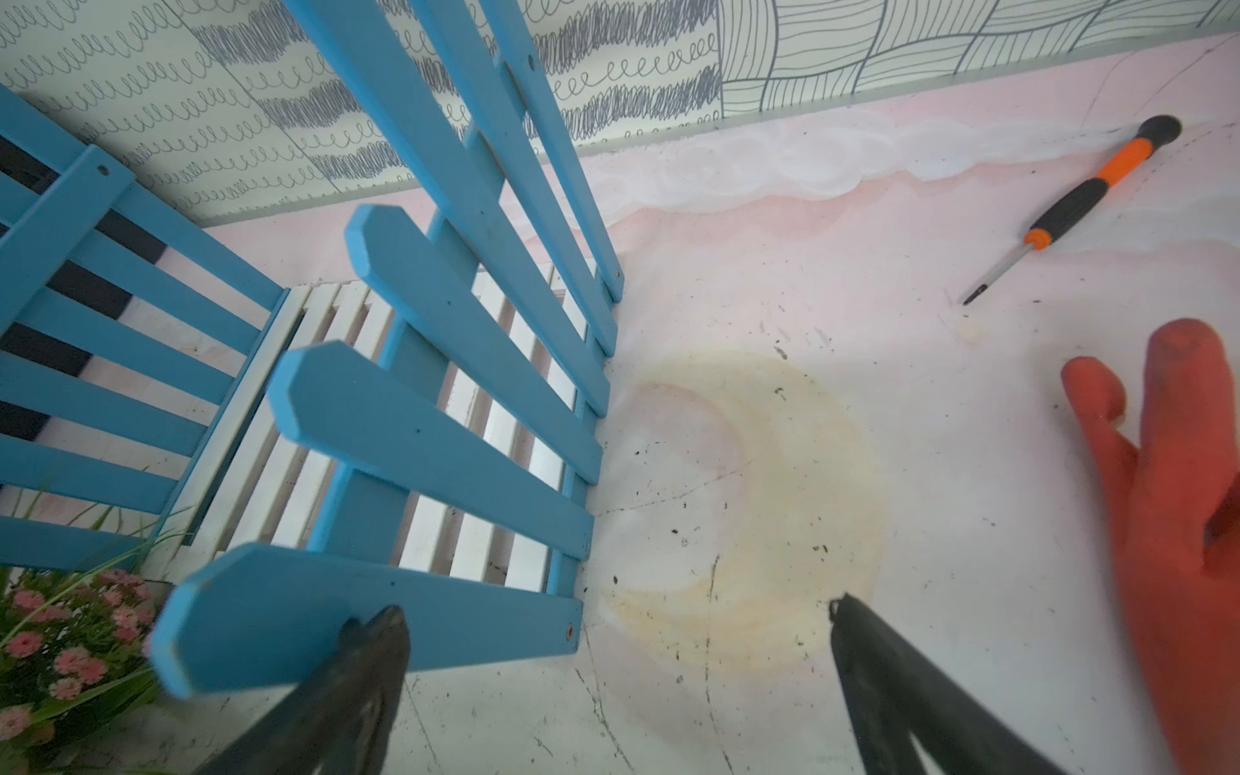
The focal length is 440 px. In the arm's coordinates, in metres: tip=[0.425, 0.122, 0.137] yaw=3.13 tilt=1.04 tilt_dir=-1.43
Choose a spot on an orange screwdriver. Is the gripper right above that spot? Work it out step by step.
Orange screwdriver: pixel (1117, 170)
Going straight down, the gripper lands at: (683, 650)
Gap right in the picture ≈ 0.242 m
Gap up in the picture ≈ 0.199 m
Picture right, in the arm's axes = (cos(yaw), sin(yaw)) = (cos(3.13), sin(3.13)) = (-1.000, 0.012)
Picture up, in the arm's axes = (-sin(yaw), cos(yaw)) = (-0.012, -1.000)
Move = gap right · picture right + gap up · picture up = 0.242 · (-1.000, 0.012) + 0.199 · (-0.012, -1.000) = (-0.244, -0.196) m
Goal = tip + move = (0.425, 0.122) + (-0.244, -0.196) = (0.181, -0.074) m
Length of the move = √((-0.244)² + (-0.196)²) = 0.313 m
Lined up (within 0.02 m)? 0.313 ≥ 0.02, so no
